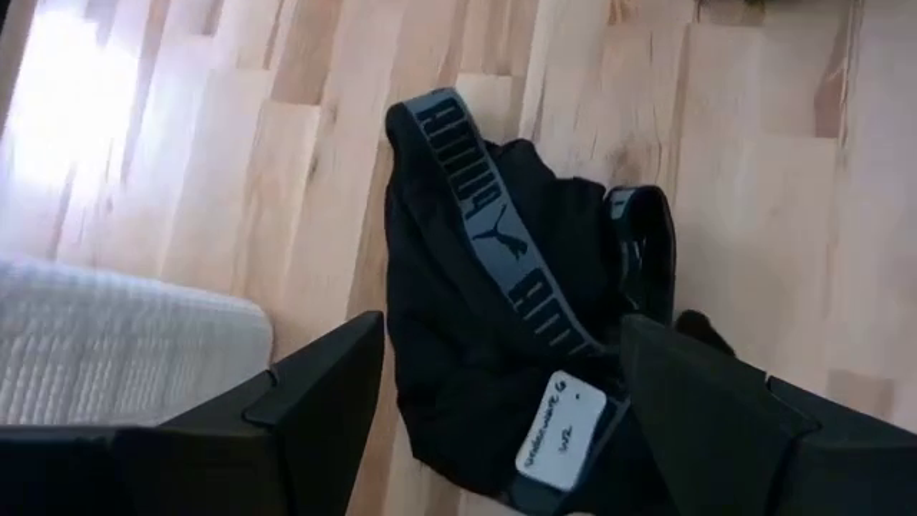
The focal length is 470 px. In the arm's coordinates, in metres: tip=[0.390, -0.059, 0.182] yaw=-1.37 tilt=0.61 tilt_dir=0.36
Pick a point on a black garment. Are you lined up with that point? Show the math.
Black garment: pixel (500, 344)
Where the gripper would land, going straight down: (511, 364)
Error right in the image: about -0.004 m
Error up in the image: about 0.010 m
Image right, in the arm's axes = (cos(yaw), sin(yaw)) = (cos(-1.37), sin(-1.37)) = (0.199, -0.980)
Image up, in the arm's axes = (-sin(yaw), cos(yaw)) = (0.980, 0.199)
Move = error right * image right + error up * image up = -0.004 * (0.199, -0.980) + 0.010 * (0.980, 0.199) = (0.009, 0.006) m
Target = tip + move = (0.390, -0.059) + (0.009, 0.006) = (0.399, -0.053) m
Length of the move = sqrt(0.009^2 + 0.006^2) = 0.011 m
Lined up (within 0.02 m)? 0.011 < 0.02, so yes
